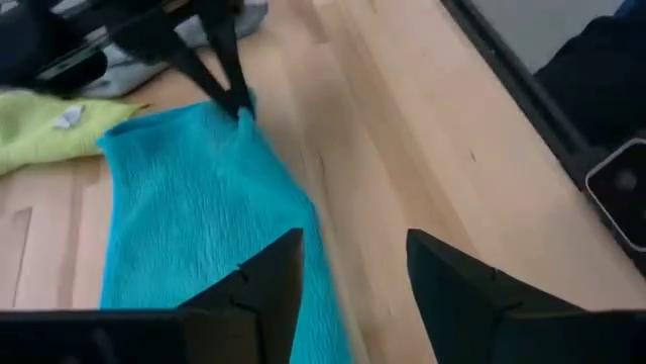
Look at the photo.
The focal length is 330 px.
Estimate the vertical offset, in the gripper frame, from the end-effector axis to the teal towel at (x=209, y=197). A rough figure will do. You'd move 3 centimetres down.
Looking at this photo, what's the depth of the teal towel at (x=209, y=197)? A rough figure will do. It's 22 centimetres away.
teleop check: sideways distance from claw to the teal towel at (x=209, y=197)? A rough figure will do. Approximately 9 centimetres left.
